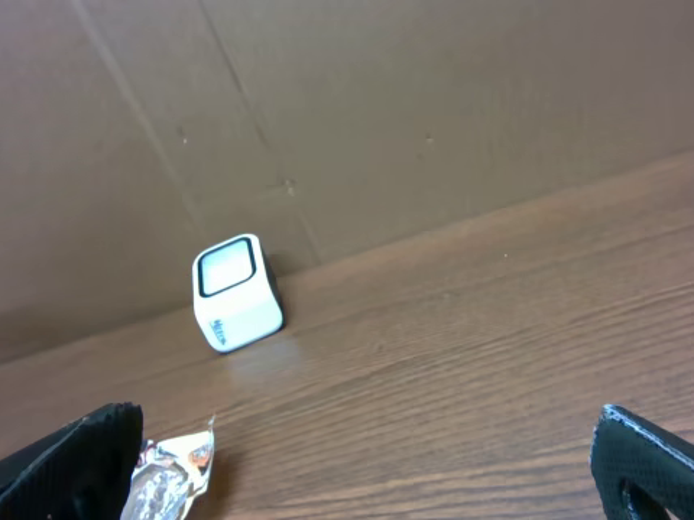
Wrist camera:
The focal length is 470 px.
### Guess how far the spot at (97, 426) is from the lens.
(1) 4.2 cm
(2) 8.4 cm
(2) 8.4 cm

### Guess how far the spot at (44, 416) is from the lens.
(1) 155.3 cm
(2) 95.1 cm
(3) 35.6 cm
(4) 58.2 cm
(4) 58.2 cm

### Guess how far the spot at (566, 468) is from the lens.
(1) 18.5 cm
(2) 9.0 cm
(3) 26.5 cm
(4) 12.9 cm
(3) 26.5 cm

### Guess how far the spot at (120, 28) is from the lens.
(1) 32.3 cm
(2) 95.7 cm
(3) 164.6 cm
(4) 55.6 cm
(4) 55.6 cm

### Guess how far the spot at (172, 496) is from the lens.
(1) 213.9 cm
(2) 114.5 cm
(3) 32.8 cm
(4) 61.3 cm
(3) 32.8 cm

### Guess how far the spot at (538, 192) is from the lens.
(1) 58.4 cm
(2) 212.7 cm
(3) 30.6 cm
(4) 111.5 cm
(1) 58.4 cm

